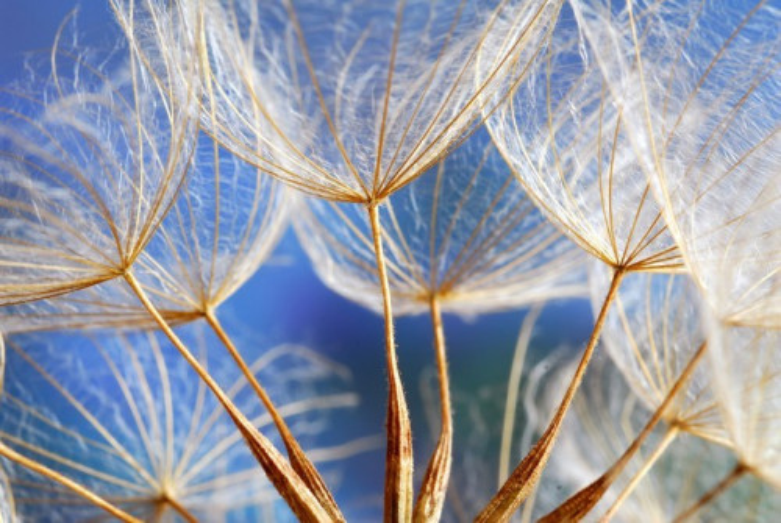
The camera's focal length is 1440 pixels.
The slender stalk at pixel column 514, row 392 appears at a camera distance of 15 centimeters.
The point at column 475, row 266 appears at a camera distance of 12 centimeters.
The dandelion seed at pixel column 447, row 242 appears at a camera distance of 12 centimeters.
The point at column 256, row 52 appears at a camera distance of 10 centimeters.
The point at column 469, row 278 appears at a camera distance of 12 centimeters.
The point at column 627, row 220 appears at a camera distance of 10 centimeters.
